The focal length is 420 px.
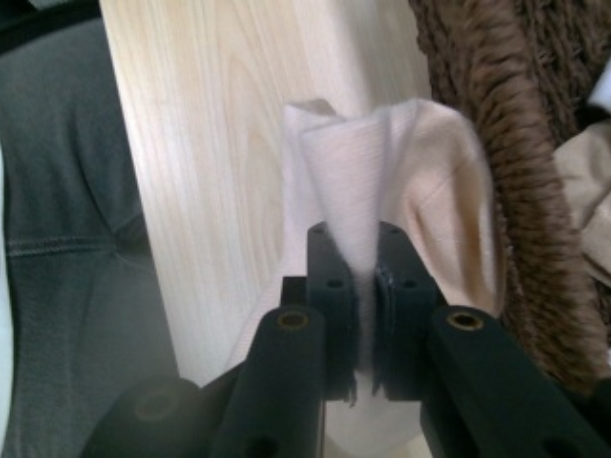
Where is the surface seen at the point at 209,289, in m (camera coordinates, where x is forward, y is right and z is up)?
(0.220, -0.050, -0.032)

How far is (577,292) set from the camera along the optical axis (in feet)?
0.27

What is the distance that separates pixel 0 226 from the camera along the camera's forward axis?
1.019ft

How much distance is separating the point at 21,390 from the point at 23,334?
0.04 m

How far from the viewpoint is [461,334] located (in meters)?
0.07

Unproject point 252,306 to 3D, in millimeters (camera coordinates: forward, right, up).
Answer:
(214, -27, -40)

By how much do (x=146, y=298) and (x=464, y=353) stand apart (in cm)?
32.8

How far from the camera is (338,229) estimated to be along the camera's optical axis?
0.316ft

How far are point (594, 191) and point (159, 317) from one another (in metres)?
0.31

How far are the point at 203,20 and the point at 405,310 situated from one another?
0.692ft

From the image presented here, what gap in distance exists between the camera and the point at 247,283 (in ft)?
0.71

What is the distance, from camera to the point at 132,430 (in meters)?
0.05

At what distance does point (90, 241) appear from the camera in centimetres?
34.8

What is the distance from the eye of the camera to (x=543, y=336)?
0.09m

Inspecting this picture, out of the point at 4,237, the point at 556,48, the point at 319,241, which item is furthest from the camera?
the point at 4,237

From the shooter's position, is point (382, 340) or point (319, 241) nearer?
point (382, 340)

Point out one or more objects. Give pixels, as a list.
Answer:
- pale peach cloth [390, 163]

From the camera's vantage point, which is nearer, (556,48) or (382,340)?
(382,340)
